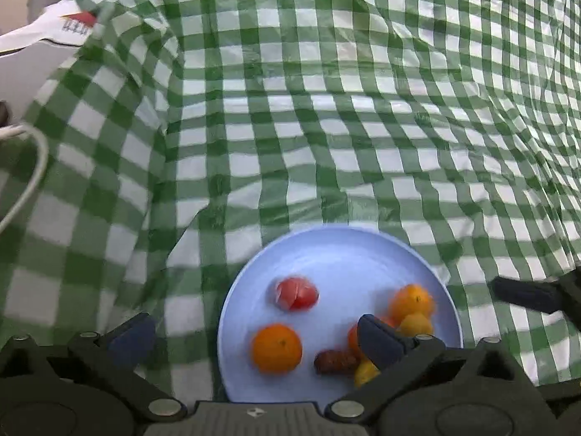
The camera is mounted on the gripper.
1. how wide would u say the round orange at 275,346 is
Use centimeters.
3.6 cm
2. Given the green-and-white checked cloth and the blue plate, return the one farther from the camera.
the green-and-white checked cloth
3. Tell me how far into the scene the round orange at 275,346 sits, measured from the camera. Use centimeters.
20.8 cm
